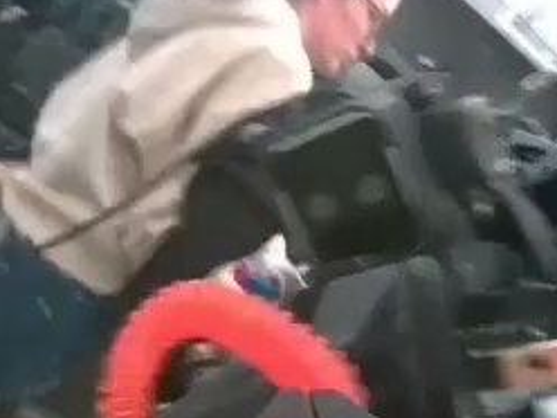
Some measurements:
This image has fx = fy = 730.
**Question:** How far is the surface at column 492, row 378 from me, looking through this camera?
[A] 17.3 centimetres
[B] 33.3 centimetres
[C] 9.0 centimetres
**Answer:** A

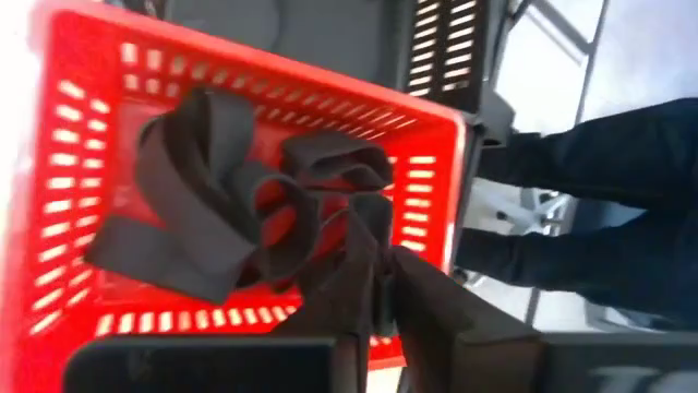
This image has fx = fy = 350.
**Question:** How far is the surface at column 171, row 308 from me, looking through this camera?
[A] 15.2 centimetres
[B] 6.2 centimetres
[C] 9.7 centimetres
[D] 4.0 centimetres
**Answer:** A

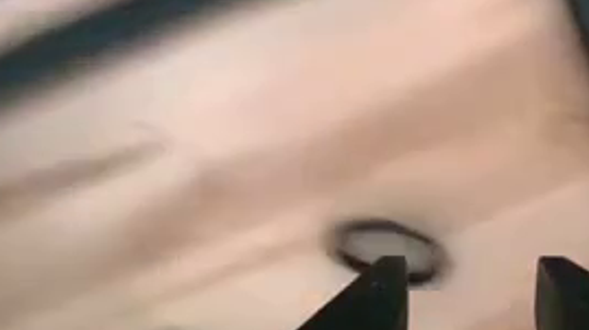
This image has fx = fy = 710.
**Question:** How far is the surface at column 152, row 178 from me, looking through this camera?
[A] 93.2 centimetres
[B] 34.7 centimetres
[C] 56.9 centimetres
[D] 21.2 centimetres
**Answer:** B

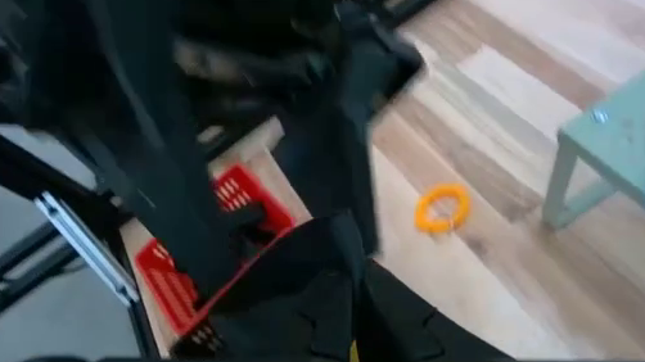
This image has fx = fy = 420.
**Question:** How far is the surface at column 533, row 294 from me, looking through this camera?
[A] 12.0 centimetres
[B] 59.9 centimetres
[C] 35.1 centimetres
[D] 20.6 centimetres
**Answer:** C

